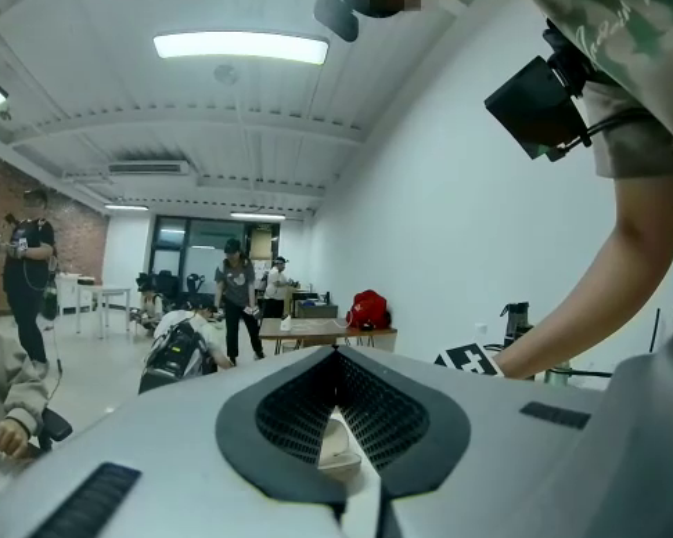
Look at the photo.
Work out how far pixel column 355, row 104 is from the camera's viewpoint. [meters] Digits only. 1.854
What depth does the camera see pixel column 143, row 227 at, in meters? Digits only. 3.701
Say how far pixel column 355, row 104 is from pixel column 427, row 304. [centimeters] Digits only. 211.8
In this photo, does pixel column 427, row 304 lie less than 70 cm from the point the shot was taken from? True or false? false
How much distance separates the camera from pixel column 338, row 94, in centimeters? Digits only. 172.3
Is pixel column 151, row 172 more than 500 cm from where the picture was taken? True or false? false
